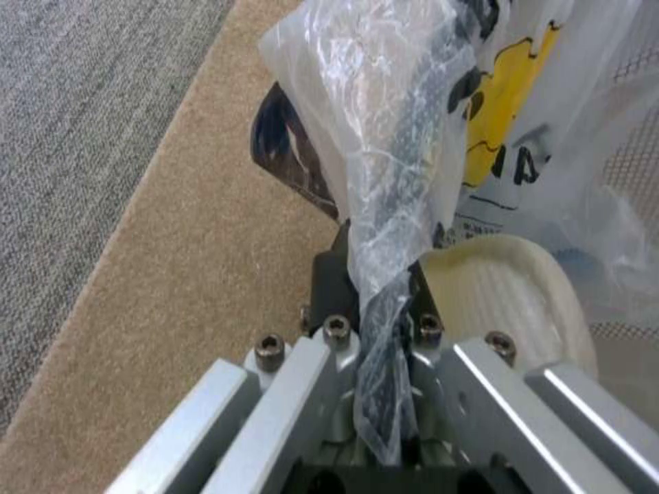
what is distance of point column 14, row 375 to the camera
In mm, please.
It's 295 mm away.
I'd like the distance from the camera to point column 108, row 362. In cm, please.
Estimated at 30.5 cm.
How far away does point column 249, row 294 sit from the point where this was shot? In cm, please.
Roughly 35.1 cm.
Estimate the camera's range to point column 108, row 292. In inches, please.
12.8 in, roughly.
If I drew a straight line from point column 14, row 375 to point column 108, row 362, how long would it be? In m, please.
It comes to 0.079 m.
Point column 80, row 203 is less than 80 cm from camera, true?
Yes
